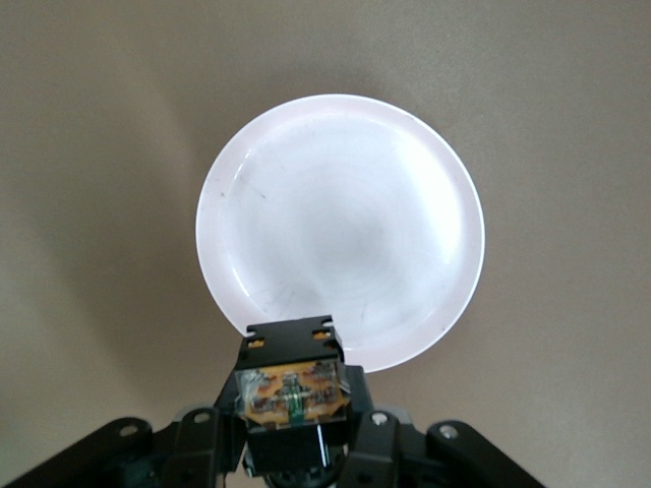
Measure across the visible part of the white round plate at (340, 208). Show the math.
True size: about 18.4 cm
Opposite edges: (203, 185), (480, 267)
Size in the image = sqrt((480 - 203)^2 + (267 - 185)^2) = 289 px
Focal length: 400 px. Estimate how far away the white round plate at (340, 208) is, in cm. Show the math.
Depth = focal length * true size / size in the image = 400 * 18.4 / 289 = 25.5 cm
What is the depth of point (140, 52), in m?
0.251
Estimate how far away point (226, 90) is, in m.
0.251
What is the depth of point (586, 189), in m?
0.238
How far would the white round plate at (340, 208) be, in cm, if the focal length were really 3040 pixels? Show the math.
Depth = focal length * true size / size in the image = 3040 * 18.4 / 289 = 193.6 cm
